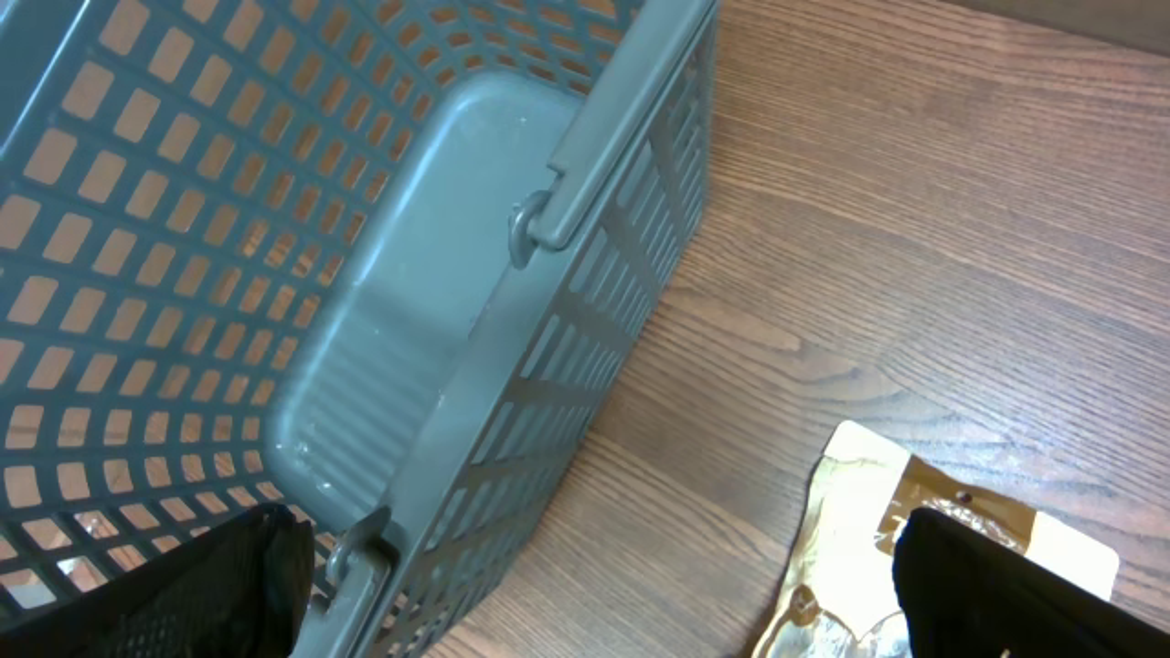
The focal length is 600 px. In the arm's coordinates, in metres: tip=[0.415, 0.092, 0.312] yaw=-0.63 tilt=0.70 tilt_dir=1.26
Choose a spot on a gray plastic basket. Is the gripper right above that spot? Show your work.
Gray plastic basket: at (351, 203)
Where the gripper would land: (708, 474)
Gap right in the image ~ -0.248 m
Gap up in the image ~ 0.193 m
Image right, in the arm's axes = (cos(yaw), sin(yaw)) = (cos(-0.63), sin(-0.63)) = (0.808, -0.589)
Image up, in the arm's axes = (-sin(yaw), cos(yaw)) = (0.589, 0.808)
Move = gap right * image right + gap up * image up = -0.248 * (0.808, -0.589) + 0.193 * (0.589, 0.808) = (-0.087, 0.302) m
Goal = tip + move = (0.415, 0.092) + (-0.087, 0.302) = (0.328, 0.394) m
Length of the move = sqrt((-0.087)**2 + 0.302**2) = 0.314 m
Lined up (within 0.02 m)? 0.314 >= 0.02, so no
